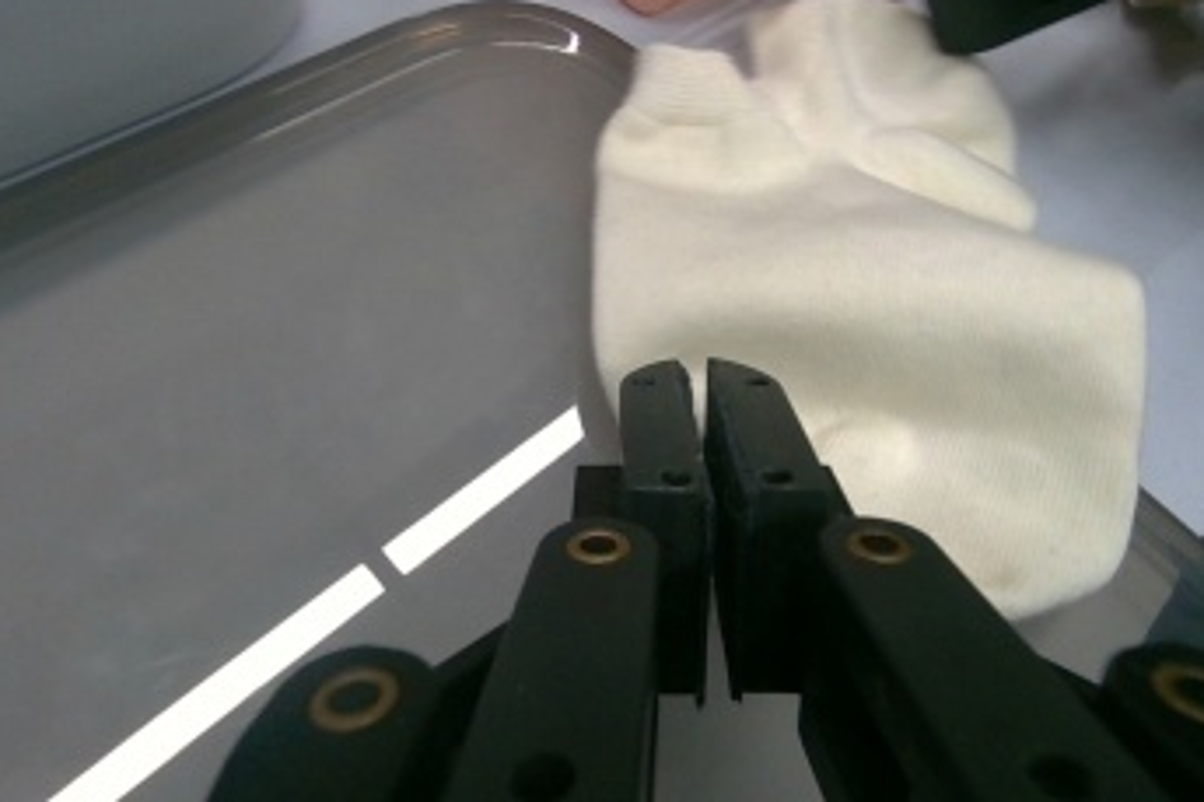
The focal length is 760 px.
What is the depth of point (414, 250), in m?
0.134
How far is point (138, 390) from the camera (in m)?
0.114
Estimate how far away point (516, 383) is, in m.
0.125
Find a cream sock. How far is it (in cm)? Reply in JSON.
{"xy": [869, 295], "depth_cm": 10.5}
